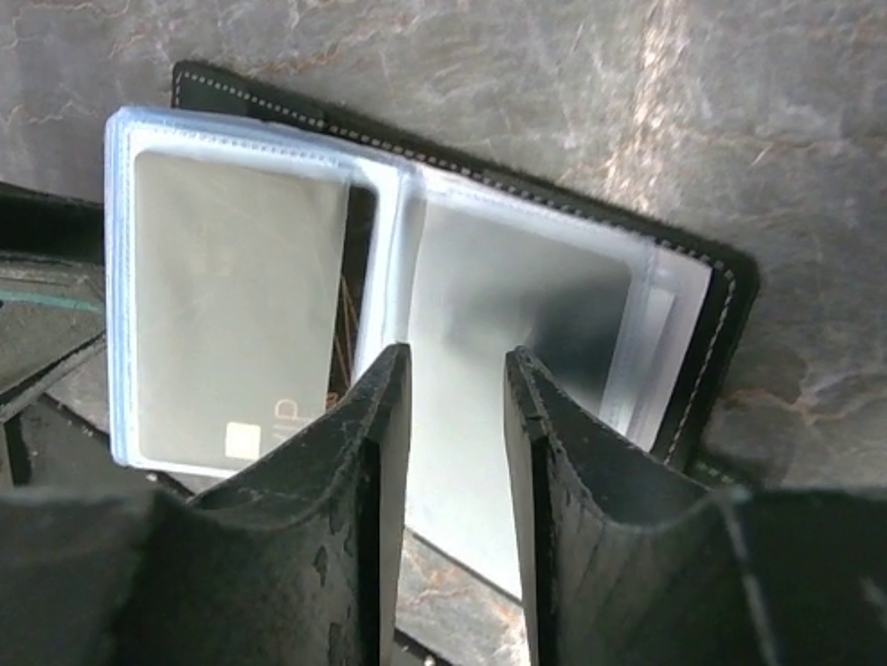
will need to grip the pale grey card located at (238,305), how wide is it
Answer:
46 mm
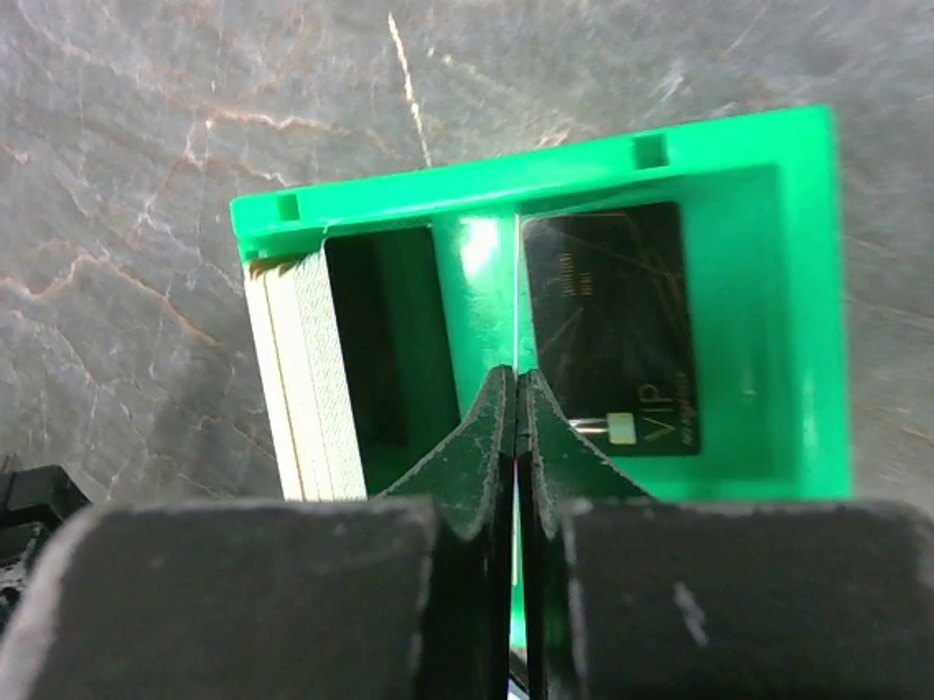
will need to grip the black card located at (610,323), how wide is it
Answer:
45 mm
